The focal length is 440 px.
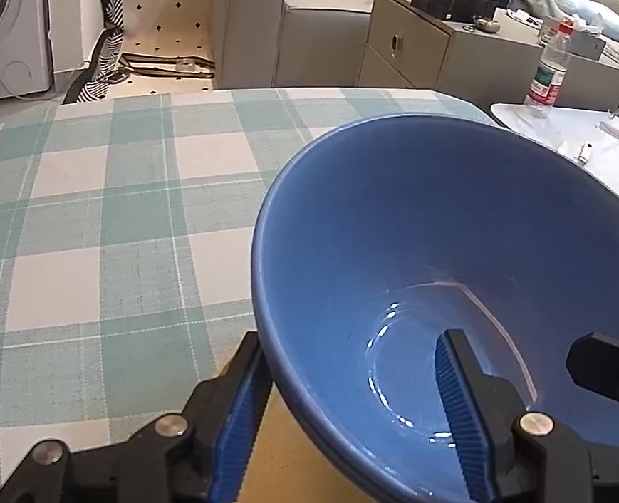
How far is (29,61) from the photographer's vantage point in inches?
46.73

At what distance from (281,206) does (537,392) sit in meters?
0.130

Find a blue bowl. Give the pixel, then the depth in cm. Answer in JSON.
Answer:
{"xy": [432, 253], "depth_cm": 18.9}

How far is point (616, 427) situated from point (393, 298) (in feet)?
0.341

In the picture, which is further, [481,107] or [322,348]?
[481,107]

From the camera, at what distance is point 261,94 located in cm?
50.8

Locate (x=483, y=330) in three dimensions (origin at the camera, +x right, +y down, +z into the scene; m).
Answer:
(0.076, 0.036, 0.180)

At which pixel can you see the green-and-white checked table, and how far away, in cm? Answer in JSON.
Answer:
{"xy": [76, 253], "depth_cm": 29.7}

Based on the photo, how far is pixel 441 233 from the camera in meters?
0.188

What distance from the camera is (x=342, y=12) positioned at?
1.226 metres

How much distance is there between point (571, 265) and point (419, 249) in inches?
2.79

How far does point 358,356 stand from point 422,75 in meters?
0.882

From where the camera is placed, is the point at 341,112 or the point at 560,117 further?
the point at 560,117

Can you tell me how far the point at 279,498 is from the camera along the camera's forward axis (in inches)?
7.16

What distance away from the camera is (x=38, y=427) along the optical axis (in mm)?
202

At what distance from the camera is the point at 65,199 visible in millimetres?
335

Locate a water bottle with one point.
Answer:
[550,78]

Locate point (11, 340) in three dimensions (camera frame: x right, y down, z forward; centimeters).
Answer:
(-19.8, 6.1, 23.6)

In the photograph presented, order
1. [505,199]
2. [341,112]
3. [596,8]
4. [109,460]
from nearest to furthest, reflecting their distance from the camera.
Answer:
[109,460]
[505,199]
[341,112]
[596,8]

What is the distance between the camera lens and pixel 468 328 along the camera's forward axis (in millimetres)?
180
